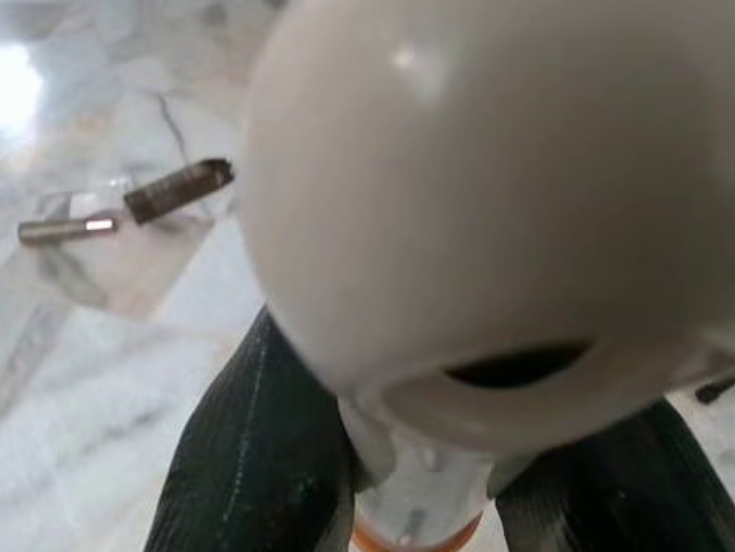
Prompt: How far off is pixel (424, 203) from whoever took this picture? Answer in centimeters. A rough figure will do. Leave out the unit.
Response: 7

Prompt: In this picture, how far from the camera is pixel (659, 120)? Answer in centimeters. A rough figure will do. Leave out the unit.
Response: 6

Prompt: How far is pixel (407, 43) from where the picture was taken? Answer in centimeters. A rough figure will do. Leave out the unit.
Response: 6

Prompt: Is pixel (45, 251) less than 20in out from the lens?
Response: no

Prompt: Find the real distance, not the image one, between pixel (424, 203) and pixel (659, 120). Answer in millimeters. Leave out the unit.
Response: 25

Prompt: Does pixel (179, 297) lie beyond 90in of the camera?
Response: no

